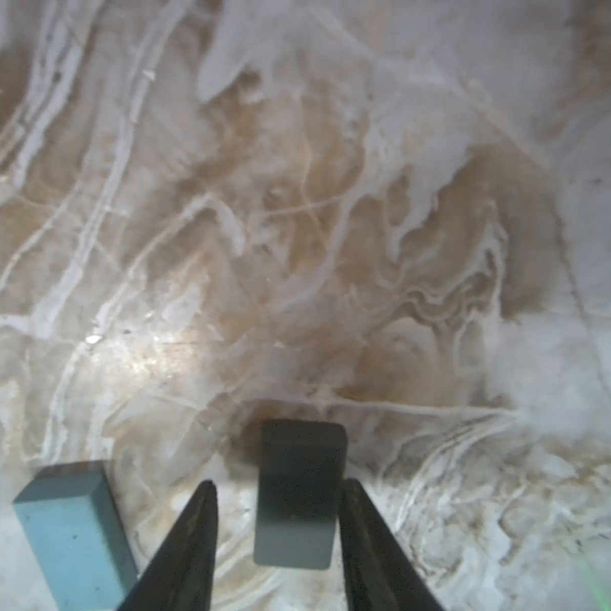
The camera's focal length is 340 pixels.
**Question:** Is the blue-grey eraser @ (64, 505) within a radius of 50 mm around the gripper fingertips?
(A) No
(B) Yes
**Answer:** (A) No

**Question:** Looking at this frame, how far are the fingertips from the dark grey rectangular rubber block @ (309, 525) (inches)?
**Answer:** 0.5 in

